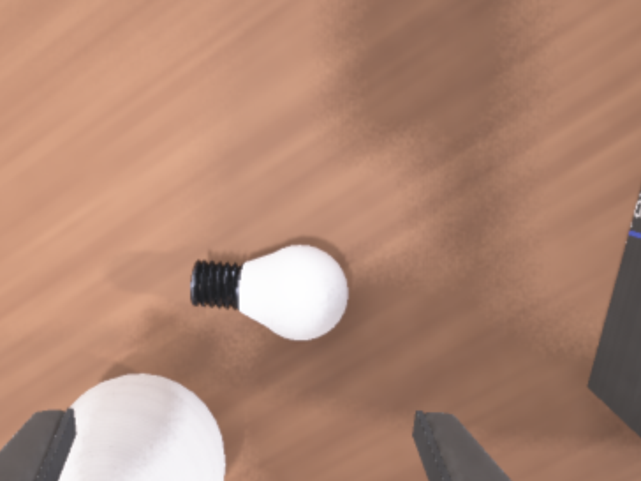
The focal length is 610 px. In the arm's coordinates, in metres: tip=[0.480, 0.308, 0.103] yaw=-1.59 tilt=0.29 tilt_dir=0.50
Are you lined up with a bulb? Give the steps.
Bulb: at (277, 289)
Spot straight below the gripper: (274, 335)
Error right in the image ≈ 0.003 m
Error up in the image ≈ 0.017 m
Image right, in the arm's axes = (cos(yaw), sin(yaw)) = (cos(-1.59), sin(-1.59)) = (-0.019, -1.000)
Image up, in the arm's axes = (-sin(yaw), cos(yaw)) = (1.000, -0.019)
Move = error right · image right + error up · image up = 0.003 · (-0.019, -1.000) + 0.017 · (1.000, -0.019) = (0.017, -0.003) m
Target = tip + move = (0.480, 0.308) + (0.017, -0.003) = (0.497, 0.305) m
Distance to move = √(0.017² + (-0.003)²) = 0.017 m
Lined up (within 0.02 m)? 0.017 < 0.02, so yes
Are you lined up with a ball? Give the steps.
Ball: at (138, 471)
Spot straight below the gripper: (274, 335)
Error right in the image ≈ -0.024 m
Error up in the image ≈ -0.018 m
Image right, in the arm's axes = (cos(yaw), sin(yaw)) = (cos(-1.59), sin(-1.59)) = (-0.019, -1.000)
Image up, in the arm's axes = (-sin(yaw), cos(yaw)) = (1.000, -0.019)
Move = error right · image right + error up · image up = -0.024 · (-0.019, -1.000) + (-0.018) · (1.000, -0.019) = (-0.018, 0.024) m
Target = tip + move = (0.480, 0.308) + (-0.018, 0.024) = (0.462, 0.332) m
Distance to move = √((-0.018)² + 0.024²) = 0.030 m
Lined up (within 0.02 m)? 0.030 ≥ 0.02, so no
